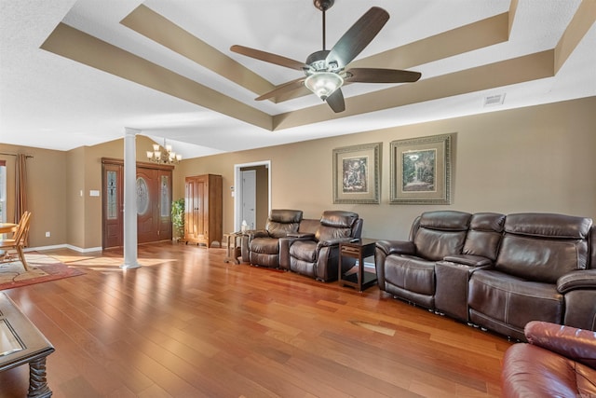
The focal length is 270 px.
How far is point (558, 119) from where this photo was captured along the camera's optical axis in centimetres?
331

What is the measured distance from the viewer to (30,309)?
9.36ft

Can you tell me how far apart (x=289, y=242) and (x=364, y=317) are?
6.51 feet

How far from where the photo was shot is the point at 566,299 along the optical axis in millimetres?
1977

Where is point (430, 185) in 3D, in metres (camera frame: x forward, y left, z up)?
(4.15, -2.08, 0.20)

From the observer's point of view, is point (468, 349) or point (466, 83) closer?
point (468, 349)

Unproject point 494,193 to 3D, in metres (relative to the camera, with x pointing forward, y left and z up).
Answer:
(3.72, -2.76, 0.08)

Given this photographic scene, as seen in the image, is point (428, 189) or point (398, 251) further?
point (428, 189)

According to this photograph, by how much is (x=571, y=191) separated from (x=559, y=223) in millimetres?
1104

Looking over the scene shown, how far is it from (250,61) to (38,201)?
21.3 ft

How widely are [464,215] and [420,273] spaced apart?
3.49ft

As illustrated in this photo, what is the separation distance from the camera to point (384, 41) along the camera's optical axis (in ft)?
9.59

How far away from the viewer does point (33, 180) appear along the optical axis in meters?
6.15

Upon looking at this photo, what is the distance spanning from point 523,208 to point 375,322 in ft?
8.74

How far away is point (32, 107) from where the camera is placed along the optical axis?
3486mm

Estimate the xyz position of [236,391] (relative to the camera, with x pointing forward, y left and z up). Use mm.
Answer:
(1673, 391, -1217)

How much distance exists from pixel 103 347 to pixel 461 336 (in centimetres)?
305

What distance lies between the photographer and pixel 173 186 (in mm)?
8031

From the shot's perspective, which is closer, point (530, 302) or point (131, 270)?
point (530, 302)

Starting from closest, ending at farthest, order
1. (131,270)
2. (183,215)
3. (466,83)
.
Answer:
(466,83) → (131,270) → (183,215)

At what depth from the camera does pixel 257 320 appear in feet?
8.73

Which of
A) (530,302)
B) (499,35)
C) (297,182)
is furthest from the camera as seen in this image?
(297,182)

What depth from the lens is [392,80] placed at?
7.45ft
